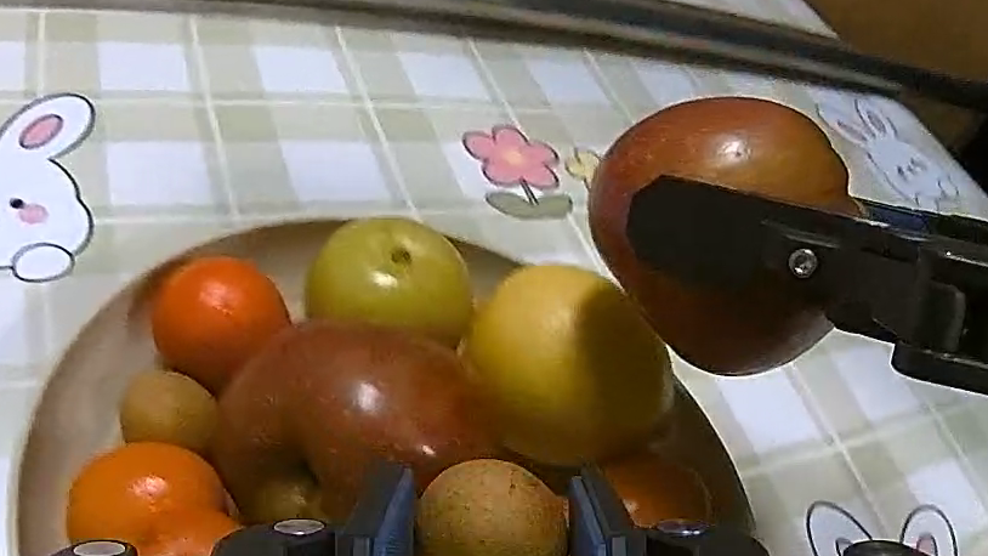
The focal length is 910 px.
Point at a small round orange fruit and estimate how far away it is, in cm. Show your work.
Position in the image: (216, 307)
Edge pixels: (163, 361), (259, 268)
Apparent size = √((259 − 163)² + (361 − 268)²) = 134 px
True size ≈ 3.5 cm
Distance from the camera = focal length × true size ÷ apparent size = 910 × 3.5 ÷ 134 = 23.8 cm
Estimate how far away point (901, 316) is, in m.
0.138
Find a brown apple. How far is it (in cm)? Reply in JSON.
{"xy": [324, 401], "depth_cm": 18.5}
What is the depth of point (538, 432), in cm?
23.7
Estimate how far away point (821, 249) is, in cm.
15.1
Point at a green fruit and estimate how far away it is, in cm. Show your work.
Position in the image: (379, 268)
Edge pixels: (315, 260), (471, 291)
Apparent size = √((471 − 315)² + (291 − 260)²) = 159 px
True size ≈ 4.4 cm
Distance from the camera = focal length × true size ÷ apparent size = 910 × 4.4 ÷ 159 = 25.2 cm
